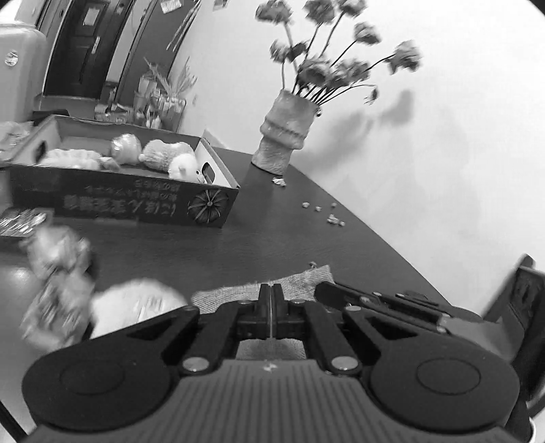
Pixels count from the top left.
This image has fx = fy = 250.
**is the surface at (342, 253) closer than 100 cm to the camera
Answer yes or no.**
Yes

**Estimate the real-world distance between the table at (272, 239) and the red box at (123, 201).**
About 24.4 cm, straight-line.

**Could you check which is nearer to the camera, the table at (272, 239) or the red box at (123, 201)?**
The red box is nearer.

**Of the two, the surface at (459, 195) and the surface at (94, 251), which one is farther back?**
The surface at (459, 195) lies farther out.

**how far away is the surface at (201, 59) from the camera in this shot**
173.2 cm.

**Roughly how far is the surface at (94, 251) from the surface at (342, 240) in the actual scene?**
Approximately 47.2 cm.

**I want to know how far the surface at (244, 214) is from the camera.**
45.5 cm, roughly.

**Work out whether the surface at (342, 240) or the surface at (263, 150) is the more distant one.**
The surface at (263, 150) is the more distant one.

